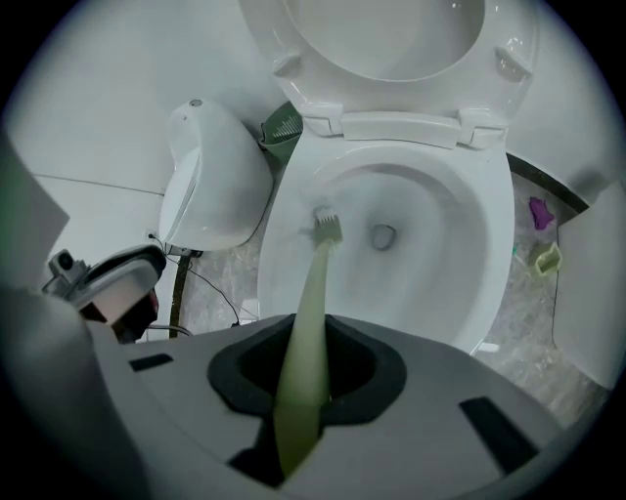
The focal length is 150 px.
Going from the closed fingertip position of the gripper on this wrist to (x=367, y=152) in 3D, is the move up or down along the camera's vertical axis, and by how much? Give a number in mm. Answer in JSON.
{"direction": "up", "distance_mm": 205}

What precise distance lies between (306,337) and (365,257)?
34.7 centimetres

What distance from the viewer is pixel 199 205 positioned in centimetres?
47.2

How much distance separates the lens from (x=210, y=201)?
0.50 meters

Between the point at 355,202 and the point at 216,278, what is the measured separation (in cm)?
99.9

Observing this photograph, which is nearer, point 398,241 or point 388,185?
point 388,185

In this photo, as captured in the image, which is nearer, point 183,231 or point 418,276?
point 418,276

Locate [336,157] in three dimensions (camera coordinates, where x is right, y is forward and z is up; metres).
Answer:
(0.041, 0.224, 0.147)

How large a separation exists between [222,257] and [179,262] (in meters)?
0.59

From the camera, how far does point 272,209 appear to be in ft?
0.82

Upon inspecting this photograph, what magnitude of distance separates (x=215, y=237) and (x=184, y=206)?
228mm

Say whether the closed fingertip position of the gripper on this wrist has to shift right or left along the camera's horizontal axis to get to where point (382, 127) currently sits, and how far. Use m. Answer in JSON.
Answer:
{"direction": "right", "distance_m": 0.110}

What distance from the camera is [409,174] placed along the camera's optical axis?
0.763 ft

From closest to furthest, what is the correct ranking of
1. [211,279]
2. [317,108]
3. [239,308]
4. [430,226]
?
[317,108], [430,226], [239,308], [211,279]

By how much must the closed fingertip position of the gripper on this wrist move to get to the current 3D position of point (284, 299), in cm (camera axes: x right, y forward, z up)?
(-3.9, 12.3, -3.5)

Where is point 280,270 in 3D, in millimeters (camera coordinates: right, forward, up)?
(-52, 231, -39)

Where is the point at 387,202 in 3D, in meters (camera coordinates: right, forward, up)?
(0.185, 0.332, 0.106)

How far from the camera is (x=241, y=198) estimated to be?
0.62 metres

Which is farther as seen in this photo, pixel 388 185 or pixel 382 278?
pixel 382 278

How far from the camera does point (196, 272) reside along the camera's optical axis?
103.8 cm

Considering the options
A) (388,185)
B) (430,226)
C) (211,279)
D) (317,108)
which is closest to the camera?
(317,108)

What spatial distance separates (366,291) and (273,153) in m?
0.59

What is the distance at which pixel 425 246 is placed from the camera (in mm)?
274

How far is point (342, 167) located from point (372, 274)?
27.2cm

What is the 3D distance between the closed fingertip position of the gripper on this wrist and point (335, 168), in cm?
23.4

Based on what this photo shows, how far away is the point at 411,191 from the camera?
0.886 feet

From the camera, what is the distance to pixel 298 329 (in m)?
0.09
